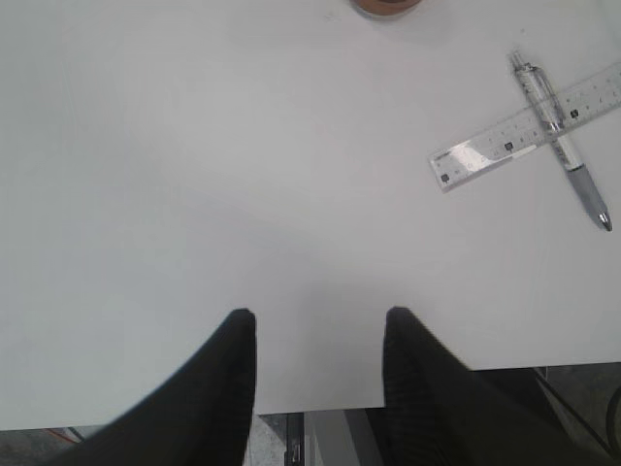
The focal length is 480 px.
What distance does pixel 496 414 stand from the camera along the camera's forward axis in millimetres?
74

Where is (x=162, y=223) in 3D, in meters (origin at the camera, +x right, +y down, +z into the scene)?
(-0.106, 0.004, 0.339)

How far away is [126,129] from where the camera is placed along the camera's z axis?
0.332 m

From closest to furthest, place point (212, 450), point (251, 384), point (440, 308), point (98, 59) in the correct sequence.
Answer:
point (212, 450)
point (251, 384)
point (98, 59)
point (440, 308)

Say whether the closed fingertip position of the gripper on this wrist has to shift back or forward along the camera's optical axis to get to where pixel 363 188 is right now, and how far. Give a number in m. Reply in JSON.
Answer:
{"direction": "forward", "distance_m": 0.226}

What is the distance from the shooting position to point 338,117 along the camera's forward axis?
0.341 m

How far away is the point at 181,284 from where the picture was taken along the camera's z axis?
34.4 centimetres

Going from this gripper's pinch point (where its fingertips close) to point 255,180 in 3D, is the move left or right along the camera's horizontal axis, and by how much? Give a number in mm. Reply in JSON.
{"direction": "left", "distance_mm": 42}

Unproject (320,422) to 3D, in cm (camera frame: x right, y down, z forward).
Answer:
(1.5, 34.1, 80.0)

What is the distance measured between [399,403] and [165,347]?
0.280 metres

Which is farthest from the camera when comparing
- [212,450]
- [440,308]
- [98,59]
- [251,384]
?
[440,308]

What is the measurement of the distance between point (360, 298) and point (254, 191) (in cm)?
11.1

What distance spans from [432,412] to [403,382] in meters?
0.020

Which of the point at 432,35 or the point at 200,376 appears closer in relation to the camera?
the point at 200,376

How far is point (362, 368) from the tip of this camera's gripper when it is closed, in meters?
0.255

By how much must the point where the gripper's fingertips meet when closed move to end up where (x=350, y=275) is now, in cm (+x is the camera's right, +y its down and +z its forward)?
(2.7, 1.1, 23.1)

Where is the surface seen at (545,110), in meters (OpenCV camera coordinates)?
(0.167, -0.077, 0.344)

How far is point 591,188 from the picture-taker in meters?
0.349

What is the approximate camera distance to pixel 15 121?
326mm

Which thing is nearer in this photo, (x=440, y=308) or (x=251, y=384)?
(x=251, y=384)

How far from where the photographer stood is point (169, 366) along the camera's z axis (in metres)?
0.350

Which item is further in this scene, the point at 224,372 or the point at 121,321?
the point at 121,321

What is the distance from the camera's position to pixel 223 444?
8.6 cm

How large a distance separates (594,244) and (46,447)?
1.171 metres

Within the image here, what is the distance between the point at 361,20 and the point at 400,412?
29.5 cm

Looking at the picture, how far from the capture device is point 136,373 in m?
0.348

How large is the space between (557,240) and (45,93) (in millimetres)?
379
